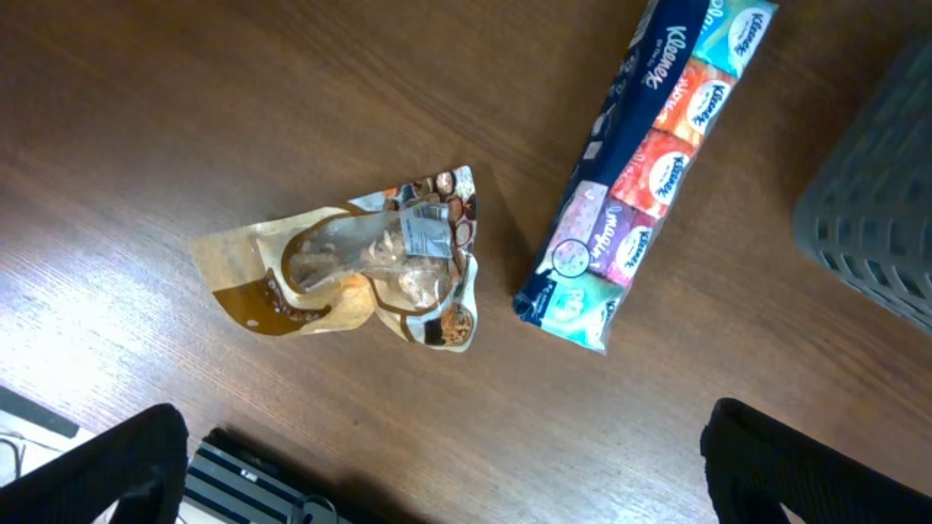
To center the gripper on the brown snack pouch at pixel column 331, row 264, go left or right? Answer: I'm going with left.
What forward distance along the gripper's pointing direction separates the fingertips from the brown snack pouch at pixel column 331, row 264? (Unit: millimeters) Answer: 253 millimeters or so.
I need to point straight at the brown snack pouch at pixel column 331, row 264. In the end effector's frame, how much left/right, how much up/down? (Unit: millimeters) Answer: It's 104 millimeters left and 87 millimeters down in the gripper's frame.
